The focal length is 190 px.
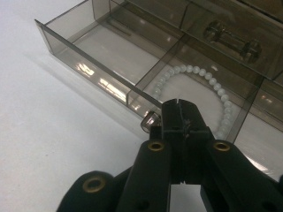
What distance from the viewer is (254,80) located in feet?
0.530

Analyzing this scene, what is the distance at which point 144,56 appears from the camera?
6.64 inches

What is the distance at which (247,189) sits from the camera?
0.049m

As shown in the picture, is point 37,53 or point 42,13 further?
point 42,13

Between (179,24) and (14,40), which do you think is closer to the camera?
(179,24)

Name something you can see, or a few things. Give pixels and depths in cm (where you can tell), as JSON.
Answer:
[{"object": "pulled-out bottom drawer", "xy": [103, 56], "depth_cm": 16.3}, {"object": "clear bar handle", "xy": [231, 41]}, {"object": "white bead bracelet", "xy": [192, 87]}]

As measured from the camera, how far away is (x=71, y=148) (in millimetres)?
123

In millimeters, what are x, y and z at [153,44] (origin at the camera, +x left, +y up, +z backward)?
(-11, 56, -174)

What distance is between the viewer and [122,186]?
0.064 meters

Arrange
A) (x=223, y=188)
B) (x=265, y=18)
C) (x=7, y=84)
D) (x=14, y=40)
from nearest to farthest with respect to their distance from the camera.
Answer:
(x=223, y=188)
(x=265, y=18)
(x=7, y=84)
(x=14, y=40)

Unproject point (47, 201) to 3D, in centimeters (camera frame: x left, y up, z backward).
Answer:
(5.0, -5.1, -10.8)

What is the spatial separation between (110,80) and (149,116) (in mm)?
61

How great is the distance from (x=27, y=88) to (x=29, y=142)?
0.041m

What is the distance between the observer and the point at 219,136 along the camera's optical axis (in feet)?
0.429

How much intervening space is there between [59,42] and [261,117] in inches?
6.58

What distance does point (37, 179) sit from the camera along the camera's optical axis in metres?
0.113

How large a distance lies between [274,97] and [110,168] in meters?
0.146

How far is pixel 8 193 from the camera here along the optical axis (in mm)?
108
